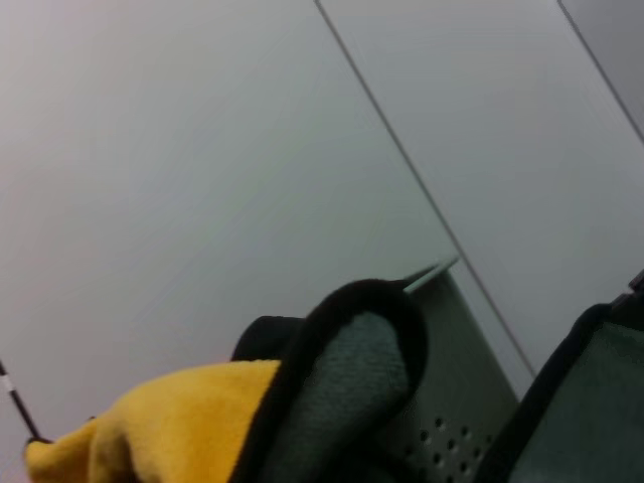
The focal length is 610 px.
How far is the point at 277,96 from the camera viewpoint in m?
0.512

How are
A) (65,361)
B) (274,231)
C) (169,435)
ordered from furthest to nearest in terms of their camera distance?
1. (274,231)
2. (65,361)
3. (169,435)

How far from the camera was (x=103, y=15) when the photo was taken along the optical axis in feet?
1.536

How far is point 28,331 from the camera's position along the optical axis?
391mm

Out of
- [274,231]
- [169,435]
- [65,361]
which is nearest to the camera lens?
[169,435]

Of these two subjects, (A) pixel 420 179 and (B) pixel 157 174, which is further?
(A) pixel 420 179

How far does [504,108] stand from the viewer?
615 mm

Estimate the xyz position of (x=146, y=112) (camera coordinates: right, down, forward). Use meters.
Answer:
(-0.126, -0.099, 0.461)

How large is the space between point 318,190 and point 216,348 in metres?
0.155

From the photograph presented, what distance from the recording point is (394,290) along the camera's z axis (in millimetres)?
196

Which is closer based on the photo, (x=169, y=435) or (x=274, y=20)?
(x=169, y=435)

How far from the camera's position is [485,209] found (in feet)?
1.862

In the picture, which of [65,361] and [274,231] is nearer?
[65,361]

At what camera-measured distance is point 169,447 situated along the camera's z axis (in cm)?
17.6

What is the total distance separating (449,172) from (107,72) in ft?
0.993

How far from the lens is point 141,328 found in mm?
418

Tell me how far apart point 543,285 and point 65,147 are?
421mm

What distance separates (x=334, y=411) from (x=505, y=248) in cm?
43.3

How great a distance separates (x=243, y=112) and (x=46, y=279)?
0.197m

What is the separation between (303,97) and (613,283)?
0.350 metres

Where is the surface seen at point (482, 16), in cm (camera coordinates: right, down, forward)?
(17.3, -23.6, 63.9)

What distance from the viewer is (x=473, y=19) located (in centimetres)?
63.3

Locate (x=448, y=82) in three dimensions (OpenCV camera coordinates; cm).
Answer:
(12.8, -15.7, 59.4)
